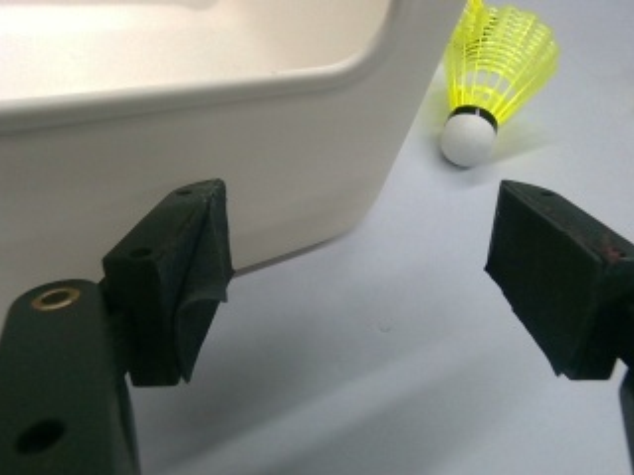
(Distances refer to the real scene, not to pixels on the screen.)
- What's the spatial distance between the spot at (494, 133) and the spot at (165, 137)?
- About 17.3 centimetres
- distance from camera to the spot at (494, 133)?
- About 21.2 centimetres
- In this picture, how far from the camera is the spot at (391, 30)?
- About 9.4 centimetres
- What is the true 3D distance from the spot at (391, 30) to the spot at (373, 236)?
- About 10.3 centimetres
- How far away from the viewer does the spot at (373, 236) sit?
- About 18.6 centimetres
